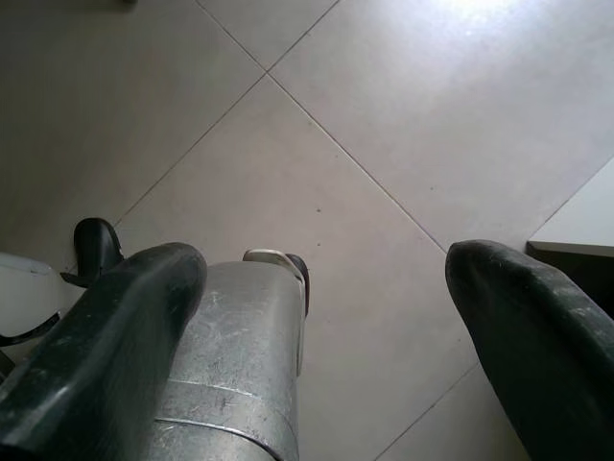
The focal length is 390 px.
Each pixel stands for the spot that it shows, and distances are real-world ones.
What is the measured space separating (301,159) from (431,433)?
49.6 centimetres

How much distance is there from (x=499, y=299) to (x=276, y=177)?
0.560 meters

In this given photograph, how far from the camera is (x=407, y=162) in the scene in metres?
0.622

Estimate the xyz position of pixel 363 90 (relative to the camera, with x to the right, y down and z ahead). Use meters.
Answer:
(0.088, -0.215, 0.618)

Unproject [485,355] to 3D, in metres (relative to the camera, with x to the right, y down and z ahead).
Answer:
(0.040, 0.029, 0.087)

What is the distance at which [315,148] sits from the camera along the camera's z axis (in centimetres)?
62.1

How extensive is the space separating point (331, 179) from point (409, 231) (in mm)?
150

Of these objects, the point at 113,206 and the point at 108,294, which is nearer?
the point at 108,294

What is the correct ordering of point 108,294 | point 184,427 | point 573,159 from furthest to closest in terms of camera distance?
point 573,159, point 184,427, point 108,294

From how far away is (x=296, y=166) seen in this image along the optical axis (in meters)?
0.623

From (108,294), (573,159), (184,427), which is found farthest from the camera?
(573,159)

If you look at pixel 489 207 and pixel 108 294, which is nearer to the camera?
pixel 108 294

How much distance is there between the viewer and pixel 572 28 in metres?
0.622

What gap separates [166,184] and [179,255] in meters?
0.582

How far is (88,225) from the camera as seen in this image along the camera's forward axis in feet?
2.035

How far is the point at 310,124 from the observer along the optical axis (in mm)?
620

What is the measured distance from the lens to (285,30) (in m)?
0.620

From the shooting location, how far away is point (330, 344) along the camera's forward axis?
636mm

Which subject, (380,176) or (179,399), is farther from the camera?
(380,176)

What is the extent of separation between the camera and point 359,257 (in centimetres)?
62.9

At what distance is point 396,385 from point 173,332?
627 mm

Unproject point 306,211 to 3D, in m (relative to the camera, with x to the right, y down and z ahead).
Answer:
(-0.002, -0.024, 0.627)

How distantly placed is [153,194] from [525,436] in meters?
0.636
